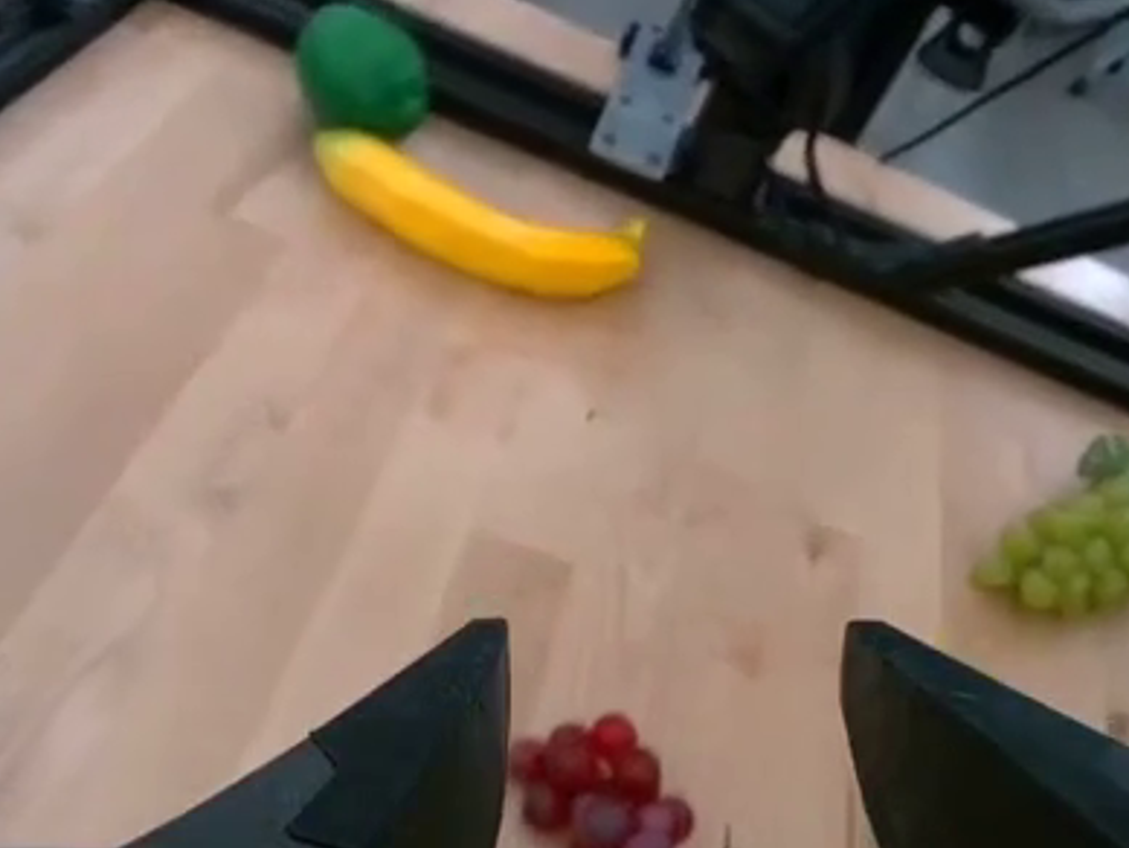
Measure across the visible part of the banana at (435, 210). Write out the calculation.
True size ≈ 17.5 cm
Edges: (325, 175), (637, 274)
Size in the image = √((637 − 325)² + (274 − 175)²) = 327 px
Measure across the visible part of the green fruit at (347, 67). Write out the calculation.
True size ≈ 7.1 cm
Edges: (297, 58), (428, 82)
Size in the image = √((428 − 297)² + (82 − 58)²) = 133 px
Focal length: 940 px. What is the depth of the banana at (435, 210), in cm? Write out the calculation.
Depth = focal length × true size / size in the image = 940 × 17.5 / 327 = 50.3 cm
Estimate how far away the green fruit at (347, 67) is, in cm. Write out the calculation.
Depth = focal length × true size / size in the image = 940 × 7.1 / 133 = 50.2 cm
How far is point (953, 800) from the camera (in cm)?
8.0
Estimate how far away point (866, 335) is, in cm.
58.8
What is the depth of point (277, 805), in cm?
6.4
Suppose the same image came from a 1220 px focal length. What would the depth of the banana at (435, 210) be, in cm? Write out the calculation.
Depth = focal length × true size / size in the image = 1220 × 17.5 / 327 = 65.3 cm
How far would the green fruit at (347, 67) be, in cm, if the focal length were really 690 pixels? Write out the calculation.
Depth = focal length × true size / size in the image = 690 × 7.1 / 133 = 36.8 cm
